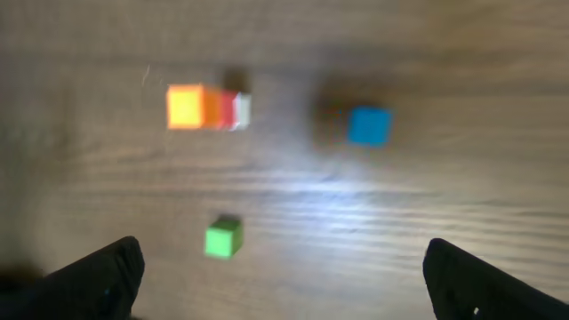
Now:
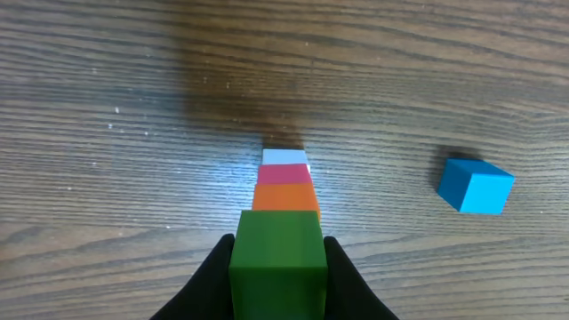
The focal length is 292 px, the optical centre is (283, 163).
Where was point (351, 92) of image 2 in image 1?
[280, 55]
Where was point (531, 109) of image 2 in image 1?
[424, 68]
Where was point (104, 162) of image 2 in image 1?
[137, 100]
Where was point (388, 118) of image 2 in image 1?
[307, 74]
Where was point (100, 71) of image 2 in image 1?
[141, 45]
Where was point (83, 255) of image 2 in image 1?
[117, 165]
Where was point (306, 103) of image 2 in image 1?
[251, 63]
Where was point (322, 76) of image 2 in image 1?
[261, 45]
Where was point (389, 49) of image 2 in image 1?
[304, 24]
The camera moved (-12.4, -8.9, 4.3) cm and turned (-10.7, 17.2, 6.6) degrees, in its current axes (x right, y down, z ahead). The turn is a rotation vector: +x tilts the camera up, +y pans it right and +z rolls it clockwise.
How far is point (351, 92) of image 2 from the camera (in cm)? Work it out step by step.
Match in image 1: (280, 55)
Lens distortion: small
With the camera's turn undone = (280, 55) rotated by (10.7, -17.2, -6.6) degrees = (166, -15)
Parallax in x = 166 - 351 = -185 px
Pixels from centre = 166 - 283 = -117 px
Depth = (focal length * move right - pixels from centre * move ahead) / parallax = (292 * (-12.4) - (-117) * 4.3) / (-185) = (-3620.8 - (-503.1)) / (-185) = -3117.7 / (-185) = 16.9 cm
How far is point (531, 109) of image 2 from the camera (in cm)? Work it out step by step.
Match in image 1: (424, 68)
Lens distortion: small
With the camera's turn undone = (424, 68) rotated by (10.7, -17.2, -6.6) degrees = (320, 4)
Parallax in x = 320 - 531 = -211 px
Pixels from centre = 320 - 283 = 37 px
Depth = (focal length * move right - pixels from centre * move ahead) / parallax = (292 * (-12.4) - 37 * 4.3) / (-211) = (-3620.8 - 159.1) / (-211) = -3779.9 / (-211) = 17.9 cm
